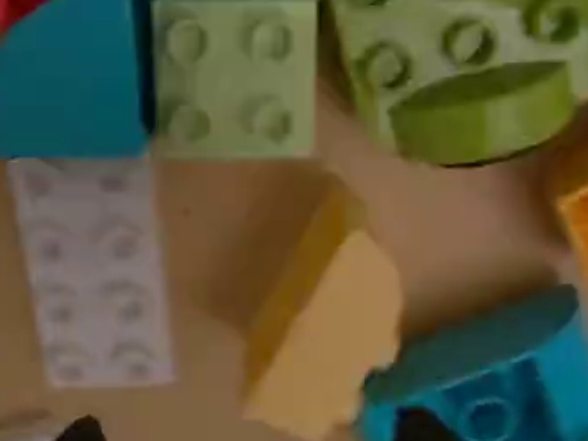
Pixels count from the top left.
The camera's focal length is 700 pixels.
what depth is the white brick @ (95,272) at
[a] 0.090 metres [b] 0.168 metres
b
For a 0.02 metres opening, is the pale yellow block @ (326,331) narrow enough?
[a] Yes [b] No
b
Could you estimate how far the light green brick @ (236,79) is from the camera?
[a] 0.140 metres [b] 0.574 metres [c] 0.284 metres
a
